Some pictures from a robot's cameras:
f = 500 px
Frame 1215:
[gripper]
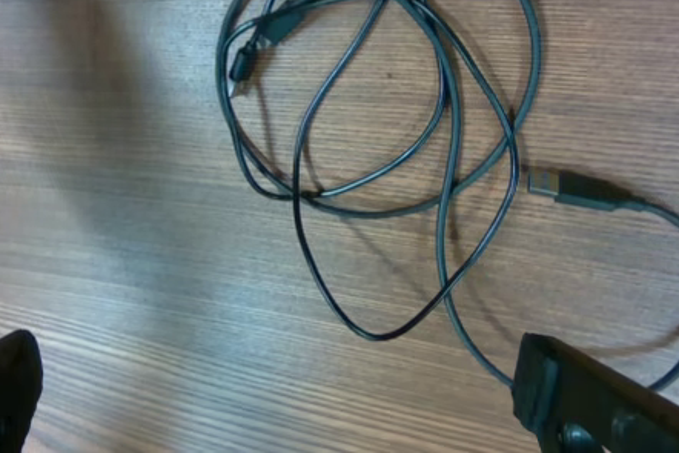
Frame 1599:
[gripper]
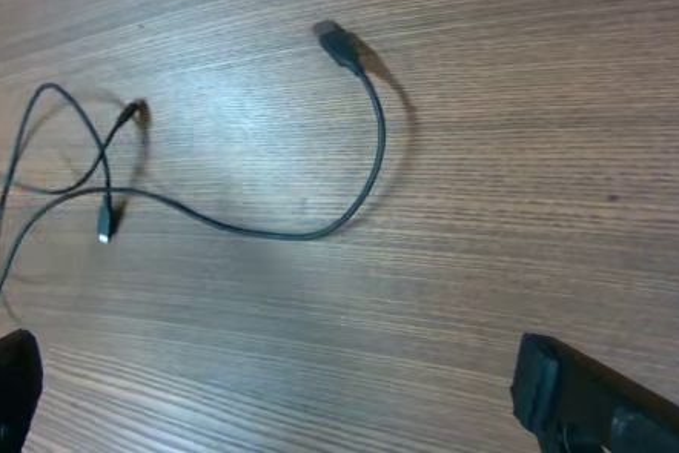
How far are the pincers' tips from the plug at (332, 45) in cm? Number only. 24.5
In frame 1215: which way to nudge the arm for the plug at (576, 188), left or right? right
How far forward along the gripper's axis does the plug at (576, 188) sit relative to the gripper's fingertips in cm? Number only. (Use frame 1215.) 13.4
